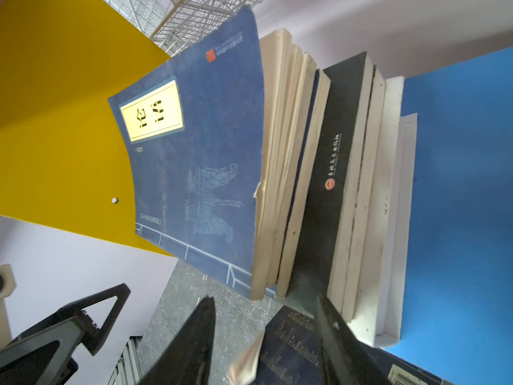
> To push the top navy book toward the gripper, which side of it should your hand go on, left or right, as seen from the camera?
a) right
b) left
b
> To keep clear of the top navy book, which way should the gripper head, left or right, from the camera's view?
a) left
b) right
b
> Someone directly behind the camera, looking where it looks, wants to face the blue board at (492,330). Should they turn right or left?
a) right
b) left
a
